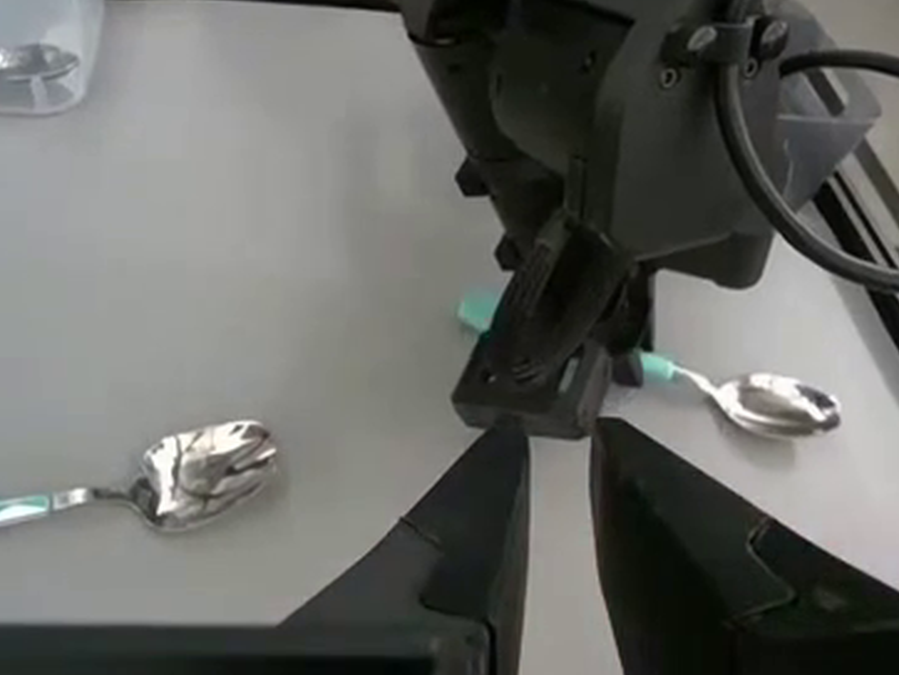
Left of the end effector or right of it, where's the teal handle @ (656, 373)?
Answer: right
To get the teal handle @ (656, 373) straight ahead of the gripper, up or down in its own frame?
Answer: down
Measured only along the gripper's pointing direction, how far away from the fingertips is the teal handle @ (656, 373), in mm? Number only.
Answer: 268
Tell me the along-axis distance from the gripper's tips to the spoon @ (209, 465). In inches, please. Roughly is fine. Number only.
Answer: 7
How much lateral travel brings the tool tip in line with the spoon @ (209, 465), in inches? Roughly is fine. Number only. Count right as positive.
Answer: -5
